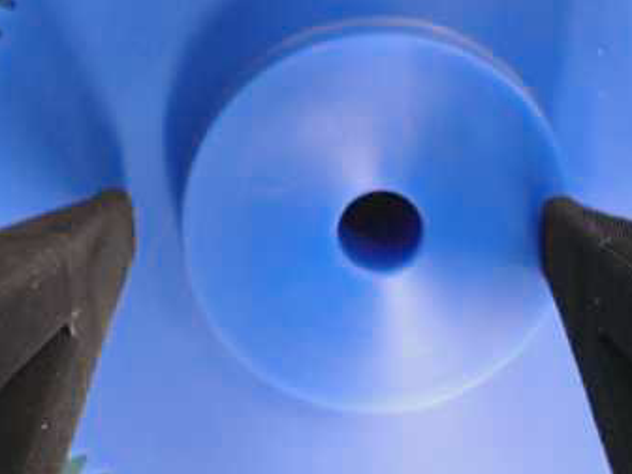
Operator: The surface at (629, 352) vs the surface at (78, 2), which is nearer the lens?
Robot: the surface at (629, 352)
Operator: Find the distance between the surface at (4, 271) and the camera. Measure in millimeters.
Robot: 124 mm
Operator: The surface at (81, 318) or the surface at (153, 283), farther from camera?
Robot: the surface at (153, 283)
Operator: The surface at (585, 318) is how far from the camera? Measure in millimeters.
Robot: 148 mm
Operator: How far into the scene is the surface at (93, 324), counting from the camera? Measure in millimeters.
Robot: 146 mm
